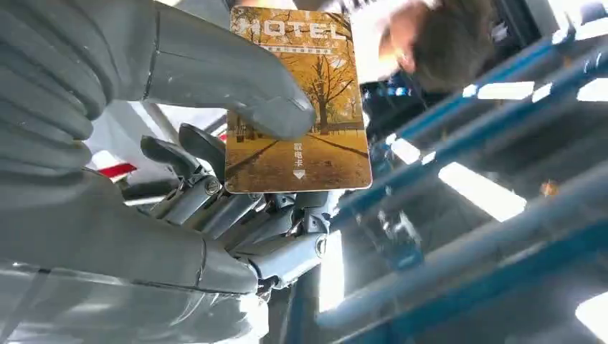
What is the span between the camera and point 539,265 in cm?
198.6

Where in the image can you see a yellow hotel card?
(323,161)

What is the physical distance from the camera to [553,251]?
76.84 inches

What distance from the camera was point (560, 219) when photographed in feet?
6.961

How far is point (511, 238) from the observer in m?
2.260

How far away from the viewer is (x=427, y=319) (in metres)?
2.243

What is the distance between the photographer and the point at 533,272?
2000 millimetres
